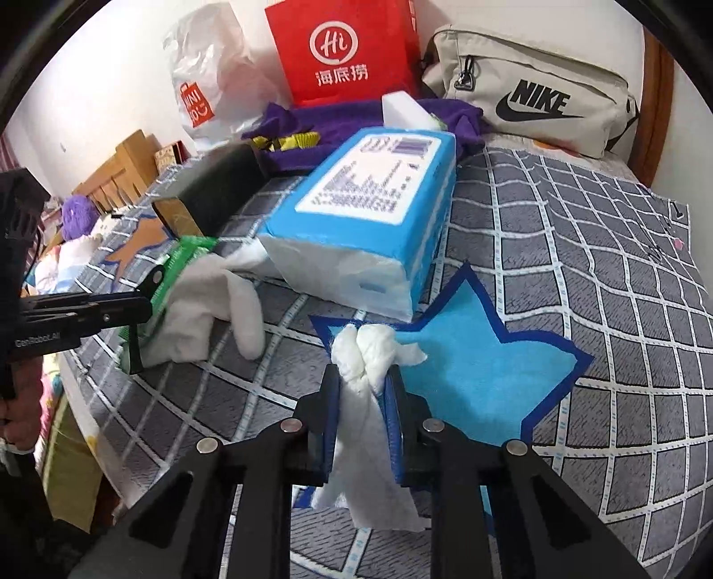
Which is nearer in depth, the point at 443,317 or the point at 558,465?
The point at 558,465, it seems.

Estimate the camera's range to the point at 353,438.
About 3.8 inches from the camera.

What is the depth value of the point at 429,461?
Estimated at 2.6 inches.

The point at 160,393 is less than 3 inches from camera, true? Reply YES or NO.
NO

